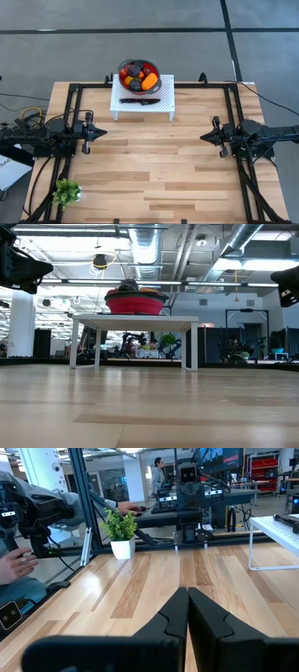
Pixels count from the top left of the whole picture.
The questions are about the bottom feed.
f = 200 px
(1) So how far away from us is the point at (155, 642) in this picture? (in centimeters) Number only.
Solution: 3.5
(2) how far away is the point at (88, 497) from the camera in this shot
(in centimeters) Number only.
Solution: 73.6
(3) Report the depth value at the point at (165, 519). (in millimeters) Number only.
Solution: 1108
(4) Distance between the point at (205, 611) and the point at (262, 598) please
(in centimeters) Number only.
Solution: 38.4
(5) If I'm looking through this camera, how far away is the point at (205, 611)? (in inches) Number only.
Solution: 2.9
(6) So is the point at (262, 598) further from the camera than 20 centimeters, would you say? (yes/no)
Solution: Yes.
